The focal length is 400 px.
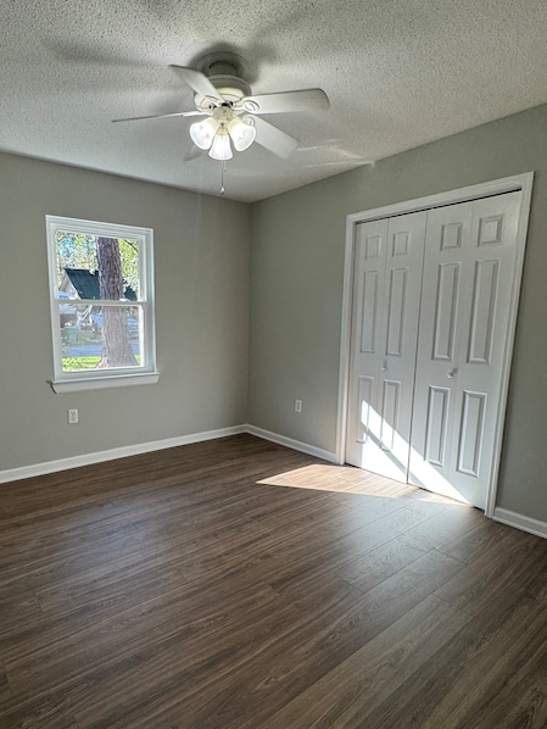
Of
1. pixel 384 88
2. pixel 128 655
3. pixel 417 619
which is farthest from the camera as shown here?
pixel 384 88

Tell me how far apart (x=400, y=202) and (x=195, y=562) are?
2970 mm

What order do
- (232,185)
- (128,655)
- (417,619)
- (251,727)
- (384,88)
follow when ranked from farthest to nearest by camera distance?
(232,185)
(384,88)
(417,619)
(128,655)
(251,727)

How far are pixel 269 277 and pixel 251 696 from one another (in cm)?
368

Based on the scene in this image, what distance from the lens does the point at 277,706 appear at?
1.38 m

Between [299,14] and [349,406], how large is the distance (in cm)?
280

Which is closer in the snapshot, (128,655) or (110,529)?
(128,655)

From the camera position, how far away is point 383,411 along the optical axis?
11.6ft

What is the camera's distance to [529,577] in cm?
227

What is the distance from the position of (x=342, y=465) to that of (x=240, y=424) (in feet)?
4.70

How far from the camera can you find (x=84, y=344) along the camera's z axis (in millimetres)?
3493

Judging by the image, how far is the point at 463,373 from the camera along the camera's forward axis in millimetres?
3033

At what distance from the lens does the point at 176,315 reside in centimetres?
402

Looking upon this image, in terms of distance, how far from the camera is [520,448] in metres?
2.80

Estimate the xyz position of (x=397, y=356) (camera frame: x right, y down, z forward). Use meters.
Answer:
(0.98, -0.05, 3.42)

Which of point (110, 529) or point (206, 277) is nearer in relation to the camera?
point (110, 529)

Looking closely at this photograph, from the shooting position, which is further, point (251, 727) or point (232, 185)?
point (232, 185)

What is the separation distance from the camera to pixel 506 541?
261 cm

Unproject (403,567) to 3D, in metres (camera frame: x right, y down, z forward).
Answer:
(0.70, 1.13, 2.26)

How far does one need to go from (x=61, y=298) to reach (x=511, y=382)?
3.47m

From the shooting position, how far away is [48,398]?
3.26 m

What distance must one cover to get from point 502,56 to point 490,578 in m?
2.61

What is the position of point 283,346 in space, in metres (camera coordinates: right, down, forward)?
(0.07, -0.17, 4.32)
